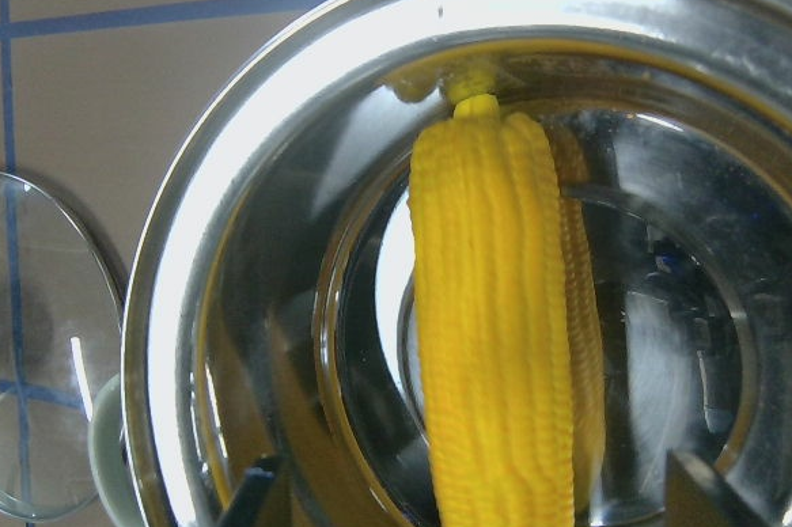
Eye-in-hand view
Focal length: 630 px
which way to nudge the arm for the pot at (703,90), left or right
Right, that's it.

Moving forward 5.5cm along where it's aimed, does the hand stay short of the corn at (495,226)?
Nope.

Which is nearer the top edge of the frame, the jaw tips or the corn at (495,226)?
The corn at (495,226) is closer to the top edge than the jaw tips.

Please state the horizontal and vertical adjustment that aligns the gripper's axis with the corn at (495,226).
It's 0.7cm to the right and 6.0cm up in the gripper's frame.

